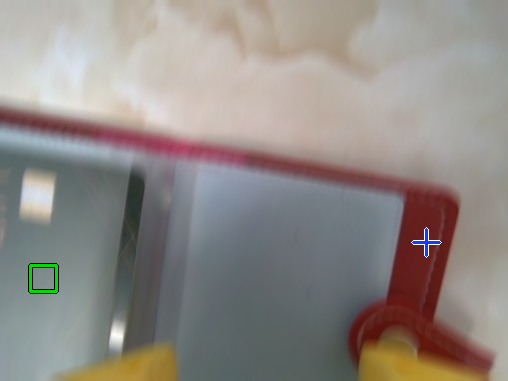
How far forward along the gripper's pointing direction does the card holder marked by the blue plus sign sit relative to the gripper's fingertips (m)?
0.018 metres
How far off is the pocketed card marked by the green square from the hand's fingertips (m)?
0.066 metres
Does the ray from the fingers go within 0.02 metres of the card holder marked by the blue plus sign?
no
